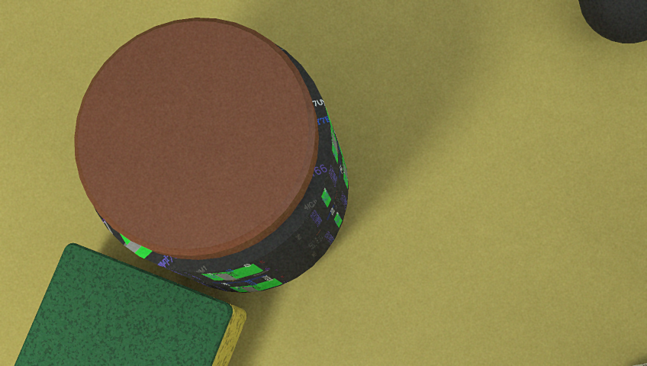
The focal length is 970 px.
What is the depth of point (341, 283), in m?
0.418
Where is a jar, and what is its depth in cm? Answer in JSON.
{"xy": [212, 155], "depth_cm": 32.4}
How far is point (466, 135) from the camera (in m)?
0.425
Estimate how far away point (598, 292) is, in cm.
40.6
